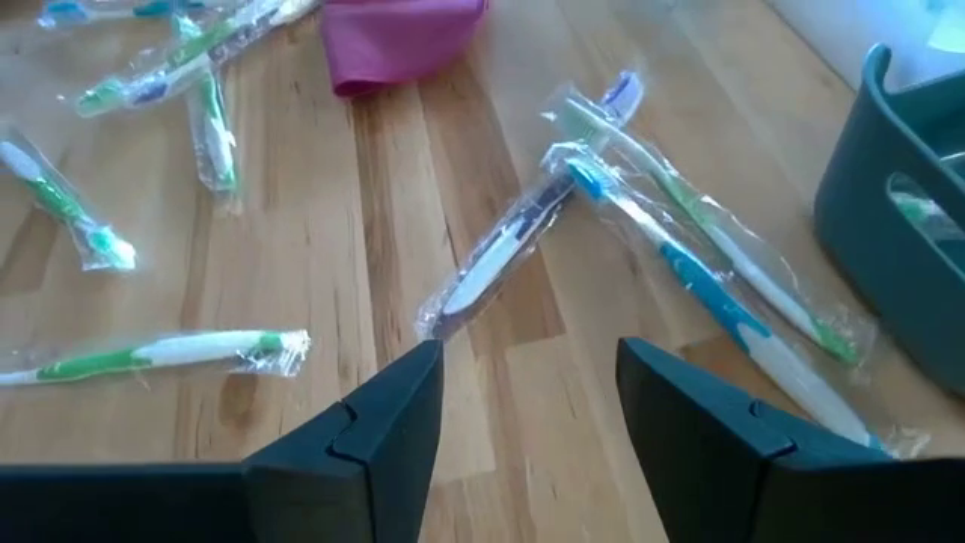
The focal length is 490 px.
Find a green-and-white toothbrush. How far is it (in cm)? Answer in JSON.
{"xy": [109, 254], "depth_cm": 24.9}
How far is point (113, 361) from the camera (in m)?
0.230
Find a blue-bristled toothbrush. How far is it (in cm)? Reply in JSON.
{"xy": [578, 115], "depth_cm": 26.7}
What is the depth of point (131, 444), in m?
0.213
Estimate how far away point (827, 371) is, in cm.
19.9
